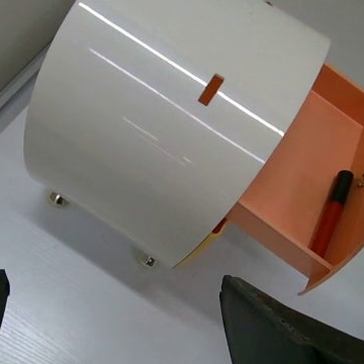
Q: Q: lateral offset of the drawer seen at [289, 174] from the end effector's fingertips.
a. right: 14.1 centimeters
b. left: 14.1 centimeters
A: a
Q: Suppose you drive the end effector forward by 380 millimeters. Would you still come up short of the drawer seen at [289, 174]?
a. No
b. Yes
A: a
